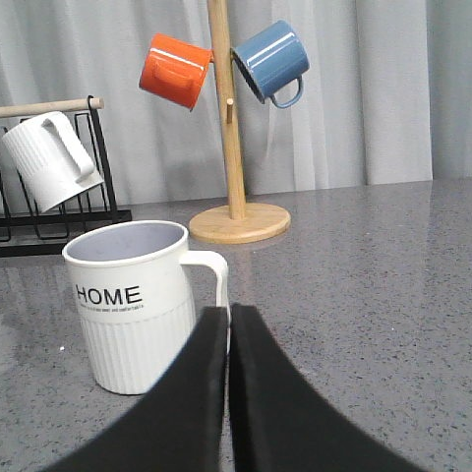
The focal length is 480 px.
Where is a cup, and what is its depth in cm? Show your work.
Pixel: (137, 306)
Edge pixels: (81, 321), (227, 283)
Size in the image = sqrt((227 - 81)**2 + (321 - 283)**2) = 151 px
True size ~ 10.0 cm
Distance = focal length * true size / size in the image = 480 * 10.0 / 151 = 31.8 cm
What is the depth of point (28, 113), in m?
0.620
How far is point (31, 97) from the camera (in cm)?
78.2
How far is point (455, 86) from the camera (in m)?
0.707
